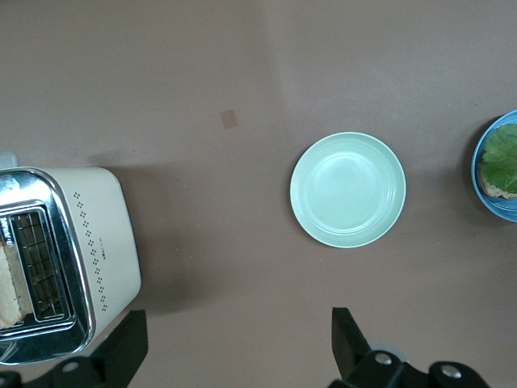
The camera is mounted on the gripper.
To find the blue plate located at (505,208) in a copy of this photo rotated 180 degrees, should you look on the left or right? left
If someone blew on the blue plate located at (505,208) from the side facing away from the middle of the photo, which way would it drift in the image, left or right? left
